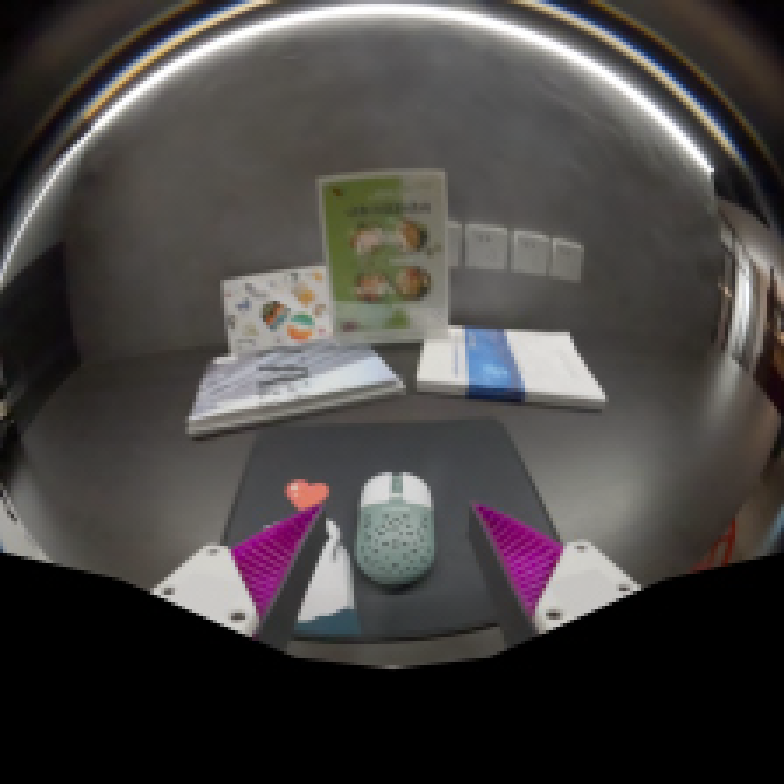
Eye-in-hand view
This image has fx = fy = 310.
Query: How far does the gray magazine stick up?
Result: 2.6 cm
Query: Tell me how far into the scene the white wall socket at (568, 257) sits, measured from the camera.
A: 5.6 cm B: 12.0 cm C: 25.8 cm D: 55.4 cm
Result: D: 55.4 cm
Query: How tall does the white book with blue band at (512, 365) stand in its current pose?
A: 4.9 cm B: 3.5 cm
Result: B: 3.5 cm
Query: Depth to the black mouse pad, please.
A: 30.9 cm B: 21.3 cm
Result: A: 30.9 cm
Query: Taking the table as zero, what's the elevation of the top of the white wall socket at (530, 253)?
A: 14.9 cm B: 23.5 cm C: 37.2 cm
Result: B: 23.5 cm
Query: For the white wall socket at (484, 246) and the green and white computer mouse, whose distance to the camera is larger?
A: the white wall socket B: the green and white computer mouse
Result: A: the white wall socket
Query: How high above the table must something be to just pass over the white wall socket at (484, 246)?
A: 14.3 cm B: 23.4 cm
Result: B: 23.4 cm
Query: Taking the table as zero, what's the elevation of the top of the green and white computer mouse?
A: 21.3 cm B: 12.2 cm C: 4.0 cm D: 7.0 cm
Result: C: 4.0 cm
